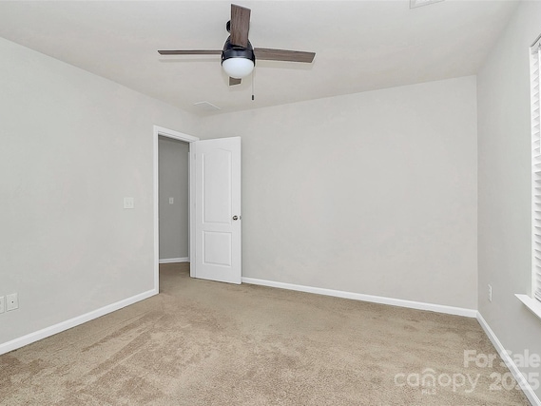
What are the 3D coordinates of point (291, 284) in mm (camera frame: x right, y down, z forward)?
(277, 1105, 3991)

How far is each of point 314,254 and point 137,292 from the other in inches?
88.3

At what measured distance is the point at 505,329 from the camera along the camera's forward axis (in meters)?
2.27

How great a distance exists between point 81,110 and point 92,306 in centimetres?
199

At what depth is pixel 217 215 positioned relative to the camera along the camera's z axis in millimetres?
4309

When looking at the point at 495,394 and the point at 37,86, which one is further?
the point at 37,86

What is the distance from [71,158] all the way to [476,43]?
12.2 feet

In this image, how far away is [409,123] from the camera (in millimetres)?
3366

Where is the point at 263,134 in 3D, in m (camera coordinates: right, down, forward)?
(-0.10, -0.97, 4.16)

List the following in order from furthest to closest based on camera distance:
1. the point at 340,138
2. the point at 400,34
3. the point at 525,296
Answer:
the point at 340,138
the point at 400,34
the point at 525,296

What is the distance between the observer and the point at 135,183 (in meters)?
3.46

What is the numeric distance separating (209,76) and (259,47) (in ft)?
2.49

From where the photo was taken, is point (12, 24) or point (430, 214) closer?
point (12, 24)

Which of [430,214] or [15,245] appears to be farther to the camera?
[430,214]

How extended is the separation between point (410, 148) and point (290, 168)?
57.0 inches

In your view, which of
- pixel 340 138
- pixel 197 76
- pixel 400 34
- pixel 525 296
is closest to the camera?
pixel 525 296

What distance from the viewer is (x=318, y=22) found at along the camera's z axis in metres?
2.14

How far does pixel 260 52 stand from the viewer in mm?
2061

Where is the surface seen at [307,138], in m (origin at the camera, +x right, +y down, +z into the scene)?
(0.48, -0.85, 3.88)

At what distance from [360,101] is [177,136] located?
2475mm

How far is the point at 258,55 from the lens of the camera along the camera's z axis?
209 centimetres

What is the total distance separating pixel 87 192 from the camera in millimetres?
2917

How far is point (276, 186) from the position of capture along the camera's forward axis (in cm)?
409
